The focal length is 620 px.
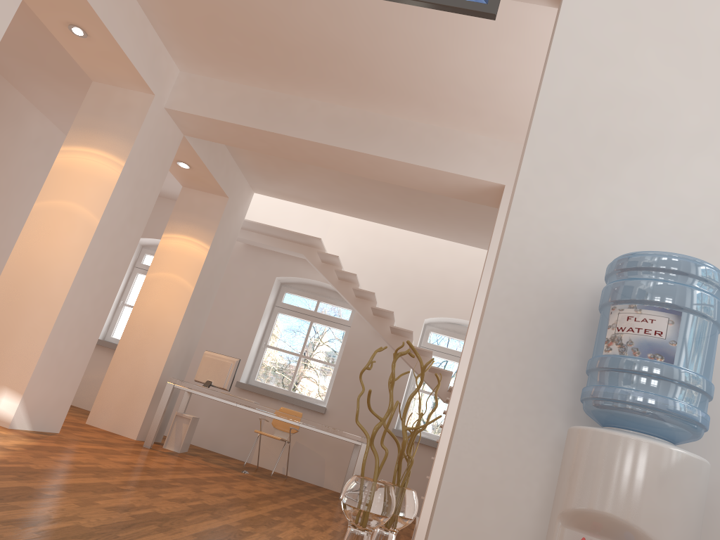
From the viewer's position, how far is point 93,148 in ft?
17.8

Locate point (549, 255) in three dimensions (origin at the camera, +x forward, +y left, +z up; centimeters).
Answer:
(243, -74, 6)

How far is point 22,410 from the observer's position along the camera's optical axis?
15.9 ft

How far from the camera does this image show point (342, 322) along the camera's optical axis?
935 centimetres

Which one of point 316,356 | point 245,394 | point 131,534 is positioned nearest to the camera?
point 131,534

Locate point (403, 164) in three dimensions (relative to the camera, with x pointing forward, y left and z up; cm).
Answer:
(538, -38, 91)

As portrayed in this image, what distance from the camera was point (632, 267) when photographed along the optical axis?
201 centimetres

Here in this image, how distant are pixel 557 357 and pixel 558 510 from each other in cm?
60

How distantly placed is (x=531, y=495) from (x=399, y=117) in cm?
390

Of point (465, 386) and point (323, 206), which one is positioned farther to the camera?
point (323, 206)

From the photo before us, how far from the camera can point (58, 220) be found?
206 inches

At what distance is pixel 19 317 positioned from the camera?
501 cm

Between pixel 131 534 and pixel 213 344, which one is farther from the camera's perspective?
pixel 213 344

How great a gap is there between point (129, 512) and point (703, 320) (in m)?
2.75

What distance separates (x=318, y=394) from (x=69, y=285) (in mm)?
6346

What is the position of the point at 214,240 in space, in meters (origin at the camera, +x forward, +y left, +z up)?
(7.53, 1.76, 0.36)

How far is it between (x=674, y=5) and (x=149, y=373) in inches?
244

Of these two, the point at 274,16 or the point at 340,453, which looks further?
the point at 340,453

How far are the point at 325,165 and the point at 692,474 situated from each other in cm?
458

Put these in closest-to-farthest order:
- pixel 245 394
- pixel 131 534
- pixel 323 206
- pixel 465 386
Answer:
pixel 465 386
pixel 131 534
pixel 323 206
pixel 245 394

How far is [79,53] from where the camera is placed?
5.21 metres

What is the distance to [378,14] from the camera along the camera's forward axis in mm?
4245

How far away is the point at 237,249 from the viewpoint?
952cm
